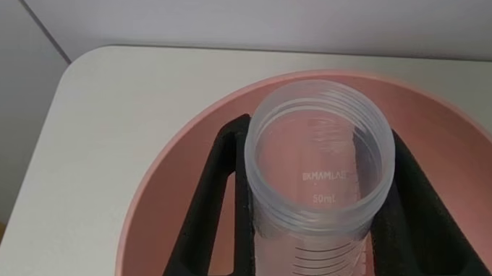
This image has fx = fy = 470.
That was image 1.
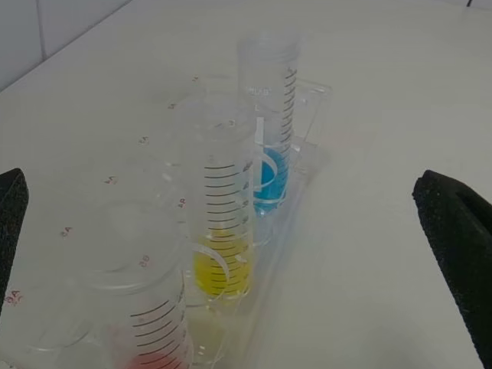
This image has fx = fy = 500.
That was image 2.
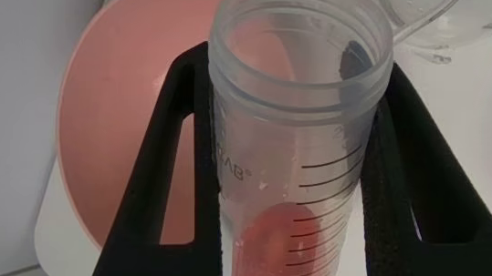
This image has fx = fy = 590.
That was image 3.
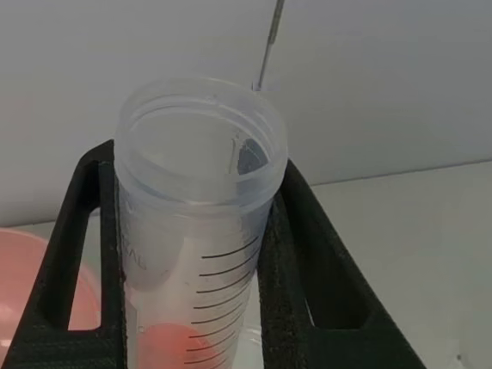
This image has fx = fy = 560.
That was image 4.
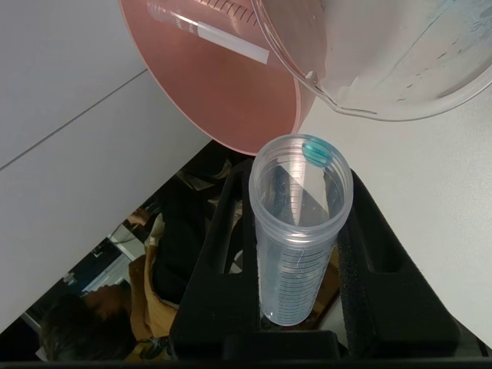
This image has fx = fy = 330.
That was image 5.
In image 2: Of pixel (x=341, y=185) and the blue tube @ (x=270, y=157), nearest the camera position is the blue tube @ (x=270, y=157).
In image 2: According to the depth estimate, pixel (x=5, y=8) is 37.7 centimetres from the camera.
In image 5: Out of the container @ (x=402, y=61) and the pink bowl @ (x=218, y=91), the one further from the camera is the pink bowl.
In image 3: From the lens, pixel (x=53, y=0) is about 36.7 centimetres away.
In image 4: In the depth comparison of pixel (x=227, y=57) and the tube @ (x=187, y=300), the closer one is the tube @ (x=187, y=300).
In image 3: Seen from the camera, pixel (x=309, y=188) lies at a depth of 11.2 centimetres.
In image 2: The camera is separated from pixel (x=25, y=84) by 40.7 centimetres.
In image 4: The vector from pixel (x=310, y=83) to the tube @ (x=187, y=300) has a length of 33.9 centimetres.
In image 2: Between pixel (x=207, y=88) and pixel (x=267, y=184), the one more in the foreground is pixel (x=267, y=184).
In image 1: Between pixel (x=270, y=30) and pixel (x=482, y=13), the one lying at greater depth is pixel (x=270, y=30).
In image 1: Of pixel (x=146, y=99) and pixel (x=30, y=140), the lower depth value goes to pixel (x=146, y=99).
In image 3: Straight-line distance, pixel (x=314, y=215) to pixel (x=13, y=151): 32.9 centimetres.
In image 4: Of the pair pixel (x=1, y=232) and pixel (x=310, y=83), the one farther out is pixel (x=310, y=83).
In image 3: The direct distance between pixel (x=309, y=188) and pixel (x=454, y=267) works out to 3.9 centimetres.
